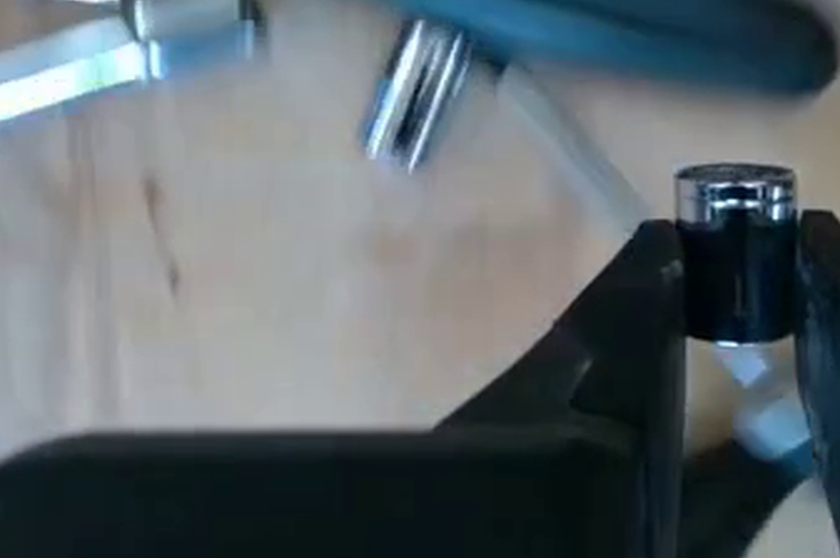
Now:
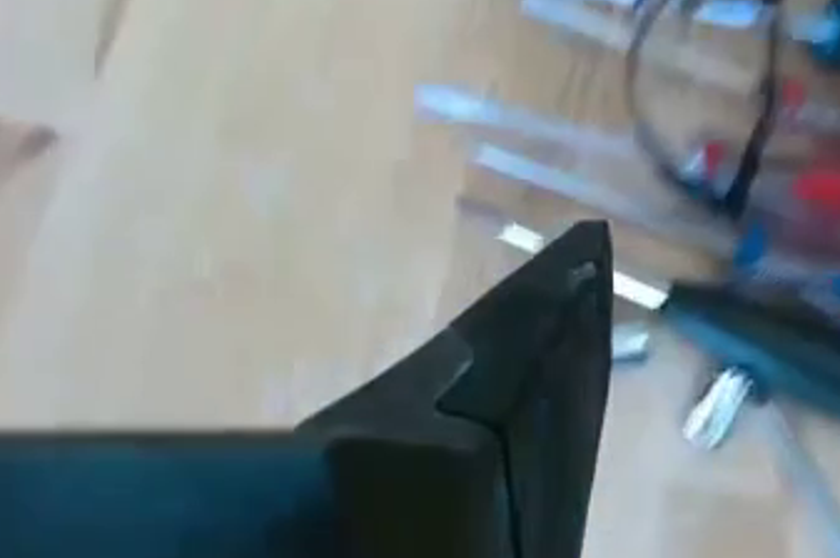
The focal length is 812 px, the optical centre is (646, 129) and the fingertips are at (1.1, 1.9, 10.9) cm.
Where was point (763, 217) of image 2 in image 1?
out of view
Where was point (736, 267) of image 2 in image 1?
out of view
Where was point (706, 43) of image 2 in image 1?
out of view
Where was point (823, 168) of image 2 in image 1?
out of view
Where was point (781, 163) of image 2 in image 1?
out of view
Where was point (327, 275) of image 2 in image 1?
out of view
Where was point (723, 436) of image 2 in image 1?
[430, 141]
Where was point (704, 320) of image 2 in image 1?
out of view
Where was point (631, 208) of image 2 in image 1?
out of view
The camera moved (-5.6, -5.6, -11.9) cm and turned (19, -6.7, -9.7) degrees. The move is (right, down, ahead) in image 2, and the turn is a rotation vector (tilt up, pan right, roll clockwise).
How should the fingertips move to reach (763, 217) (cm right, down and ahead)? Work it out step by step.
Same point in image 1: out of view, so can't triangulate
Depth: about 28.9 cm
Right of the camera = (x - centre x) * depth / focal length = (763 - 646) * 28.9 / 812 = 4.2 cm
Down from the camera = (y - centre y) * depth / focal length = (217 - 129) * 28.9 / 812 = 3.1 cm
From the fingertips = (right, down, depth) - fingertips = (4.2, 3.1, 28.9) - (1.1, 1.9, 10.9) = (3.1, 1.2, 18.0) cm
Between the fingers? no
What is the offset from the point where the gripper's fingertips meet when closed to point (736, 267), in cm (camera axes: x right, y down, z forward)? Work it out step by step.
Same point in image 1: out of view, so can't triangulate
Depth: about 29.2 cm
Right of the camera = (x - centre x) * depth / focal length = (736 - 646) * 29.2 / 812 = 3.2 cm
Down from the camera = (y - centre y) * depth / focal length = (267 - 129) * 29.2 / 812 = 5.0 cm
From the fingertips = (right, down, depth) - fingertips = (3.2, 5.0, 29.2) - (1.1, 1.9, 10.9) = (2.1, 3.1, 18.3) cm
Between the fingers? no
